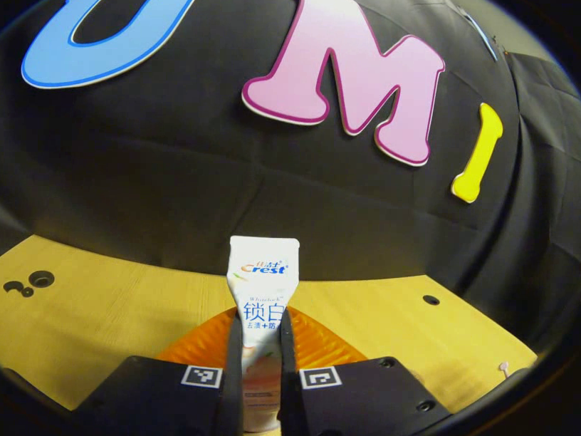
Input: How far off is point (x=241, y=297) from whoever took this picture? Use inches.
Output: 4.8 in
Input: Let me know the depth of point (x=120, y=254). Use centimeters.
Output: 30.5 cm
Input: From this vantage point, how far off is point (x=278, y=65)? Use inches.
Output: 8.7 in
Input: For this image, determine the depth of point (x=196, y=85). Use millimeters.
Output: 208 mm
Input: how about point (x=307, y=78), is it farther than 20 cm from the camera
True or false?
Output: true
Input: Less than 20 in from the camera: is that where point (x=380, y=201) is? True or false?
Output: true
